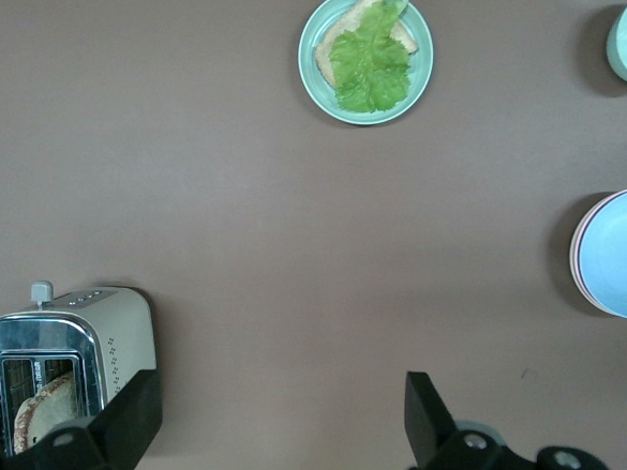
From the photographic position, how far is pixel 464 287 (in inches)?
26.16

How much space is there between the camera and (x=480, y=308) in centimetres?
66.7

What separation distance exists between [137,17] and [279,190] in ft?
1.129

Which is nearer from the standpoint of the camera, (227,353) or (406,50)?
(406,50)

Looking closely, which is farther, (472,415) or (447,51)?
(472,415)

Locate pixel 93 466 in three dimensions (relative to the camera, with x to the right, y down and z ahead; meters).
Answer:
(-0.048, 0.050, 0.089)

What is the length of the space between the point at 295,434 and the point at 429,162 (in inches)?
19.50

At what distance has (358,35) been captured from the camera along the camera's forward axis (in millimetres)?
604

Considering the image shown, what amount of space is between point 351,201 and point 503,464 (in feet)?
1.860

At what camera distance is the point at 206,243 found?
26.14 inches

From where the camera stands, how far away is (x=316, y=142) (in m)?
0.649

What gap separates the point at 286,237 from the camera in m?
0.661

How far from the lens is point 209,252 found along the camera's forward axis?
665mm

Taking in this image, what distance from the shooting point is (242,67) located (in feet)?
2.107

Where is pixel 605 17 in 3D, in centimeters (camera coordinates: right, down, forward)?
(43.9, -32.8, 63.1)

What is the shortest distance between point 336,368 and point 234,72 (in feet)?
1.637

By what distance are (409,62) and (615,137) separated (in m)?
0.341

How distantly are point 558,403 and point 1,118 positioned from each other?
101.2 centimetres

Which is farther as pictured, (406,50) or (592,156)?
(592,156)

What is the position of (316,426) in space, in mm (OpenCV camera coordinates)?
(5, 320, 686)

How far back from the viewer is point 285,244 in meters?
0.662
